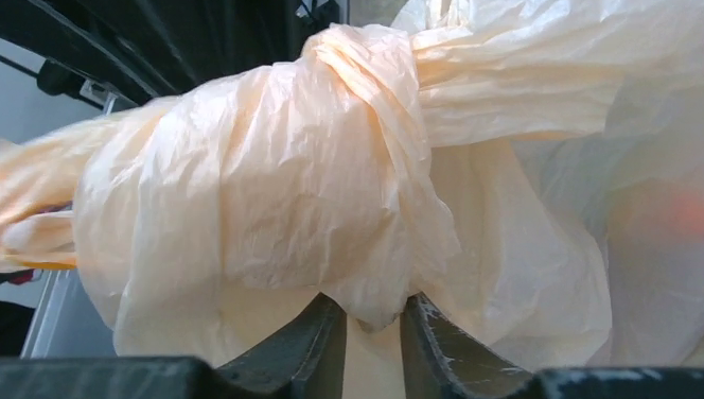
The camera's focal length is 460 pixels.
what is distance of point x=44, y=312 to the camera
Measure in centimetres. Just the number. 70.7
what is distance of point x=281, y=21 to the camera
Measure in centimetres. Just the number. 16.2
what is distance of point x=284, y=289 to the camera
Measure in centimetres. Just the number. 11.4
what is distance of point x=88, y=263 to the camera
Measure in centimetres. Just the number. 10.8
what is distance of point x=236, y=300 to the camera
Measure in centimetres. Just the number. 11.5
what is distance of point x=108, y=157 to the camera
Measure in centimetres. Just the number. 10.9
